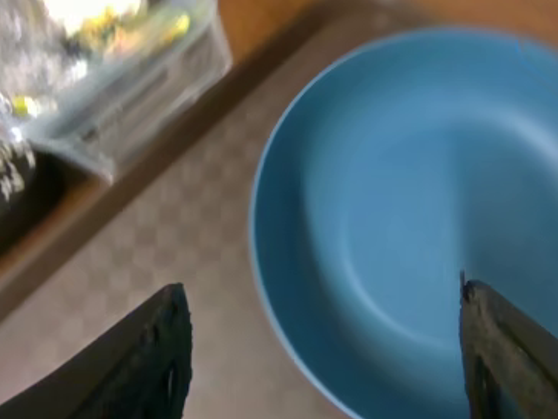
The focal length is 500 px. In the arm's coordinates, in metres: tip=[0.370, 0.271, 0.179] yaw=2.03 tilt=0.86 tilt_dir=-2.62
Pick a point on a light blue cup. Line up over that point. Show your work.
Light blue cup: pixel (460, 158)
Going straight down, the gripper lands at: (340, 353)
Offset right in the picture ≈ 0.070 m
Offset up in the picture ≈ 0.104 m
Picture right, in the arm's axes = (cos(yaw), sin(yaw)) = (cos(2.03), sin(2.03)) = (-0.443, 0.896)
Picture up, in the arm's axes = (-sin(yaw), cos(yaw)) = (-0.896, -0.443)
Move = offset right · picture right + offset up · picture up = 0.070 · (-0.443, 0.896) + 0.104 · (-0.896, -0.443) = (-0.124, 0.017) m
New position = tip + move = (0.370, 0.271) + (-0.124, 0.017) = (0.246, 0.288) m
Distance to move = √((-0.124)² + 0.017²) = 0.125 m
Lined up before the move (within 0.02 m)? 0.125 ≥ 0.02, so no
